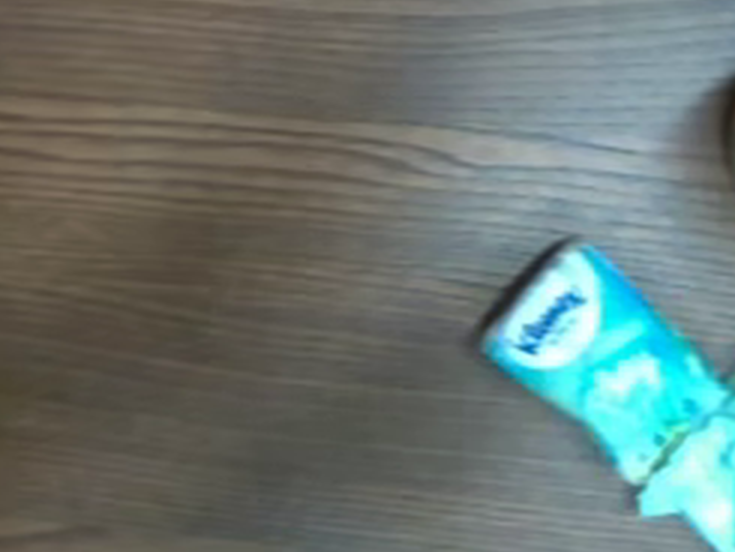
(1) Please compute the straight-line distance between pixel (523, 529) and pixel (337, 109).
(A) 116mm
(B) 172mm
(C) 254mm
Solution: B
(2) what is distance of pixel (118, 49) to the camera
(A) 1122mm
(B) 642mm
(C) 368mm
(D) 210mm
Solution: C
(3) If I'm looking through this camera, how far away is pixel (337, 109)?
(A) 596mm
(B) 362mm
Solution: B
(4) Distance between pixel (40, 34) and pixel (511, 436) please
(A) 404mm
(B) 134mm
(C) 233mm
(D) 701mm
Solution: C
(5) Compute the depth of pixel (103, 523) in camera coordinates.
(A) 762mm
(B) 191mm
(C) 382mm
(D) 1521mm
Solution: C
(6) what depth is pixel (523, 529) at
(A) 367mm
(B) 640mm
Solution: A
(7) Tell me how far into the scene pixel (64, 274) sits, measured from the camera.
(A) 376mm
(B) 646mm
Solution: A
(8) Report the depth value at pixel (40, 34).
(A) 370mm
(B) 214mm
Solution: A
